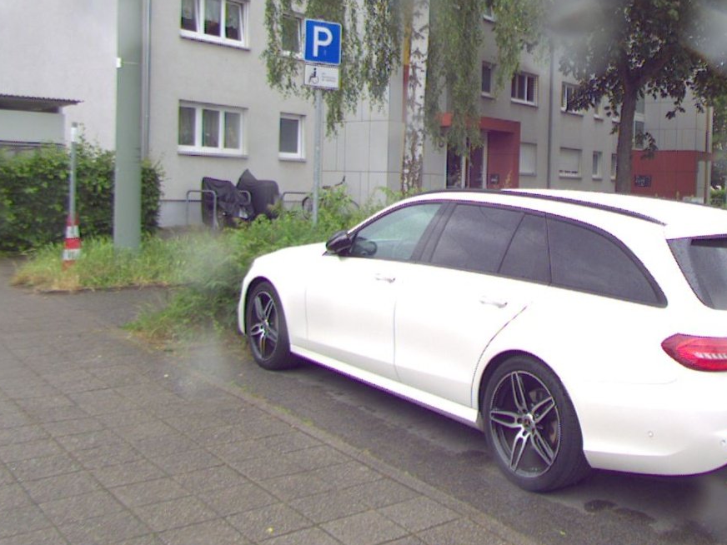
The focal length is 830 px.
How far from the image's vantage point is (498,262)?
15.0 ft

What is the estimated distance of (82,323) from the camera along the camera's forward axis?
7.97 meters

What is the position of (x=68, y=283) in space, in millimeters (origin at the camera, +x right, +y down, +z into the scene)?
(-3245, 102, 9810)

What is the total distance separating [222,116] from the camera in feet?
68.6

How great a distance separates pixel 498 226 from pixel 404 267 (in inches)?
28.5

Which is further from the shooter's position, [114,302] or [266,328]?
[114,302]

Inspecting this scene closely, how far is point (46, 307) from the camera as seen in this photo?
344 inches

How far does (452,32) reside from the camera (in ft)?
40.6

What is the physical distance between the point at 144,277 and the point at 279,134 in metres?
12.3

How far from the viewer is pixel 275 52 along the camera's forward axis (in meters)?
12.1

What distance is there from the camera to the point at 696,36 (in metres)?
23.0

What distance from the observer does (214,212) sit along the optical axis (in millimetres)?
18792

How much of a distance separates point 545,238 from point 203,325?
392 centimetres

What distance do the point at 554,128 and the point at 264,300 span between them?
28.1m

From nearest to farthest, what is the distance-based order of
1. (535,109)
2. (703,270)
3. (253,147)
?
(703,270)
(253,147)
(535,109)

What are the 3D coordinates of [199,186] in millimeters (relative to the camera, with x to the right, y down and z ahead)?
(-3840, -2017, 20368)

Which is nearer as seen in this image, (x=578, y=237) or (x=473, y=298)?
(x=578, y=237)

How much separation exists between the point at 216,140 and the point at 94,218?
7481 millimetres

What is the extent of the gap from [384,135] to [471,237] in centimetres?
1740

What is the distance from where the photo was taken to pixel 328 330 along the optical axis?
19.3 ft

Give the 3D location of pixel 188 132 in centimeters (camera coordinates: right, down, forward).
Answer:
(-415, -326, 2055)

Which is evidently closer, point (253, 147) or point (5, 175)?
point (5, 175)

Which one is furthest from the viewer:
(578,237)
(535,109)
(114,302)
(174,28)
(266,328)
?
(535,109)
